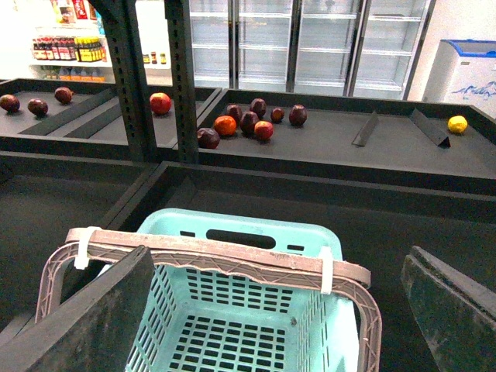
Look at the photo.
Operator: If you want to line up with the brown swing handle at column 218, row 260, is it a left or a right move?
Robot: Left
Operator: Suppose you drive the end effector forward by 20 centimeters. Would you still come up short of the brown swing handle at column 218, row 260?
Robot: No
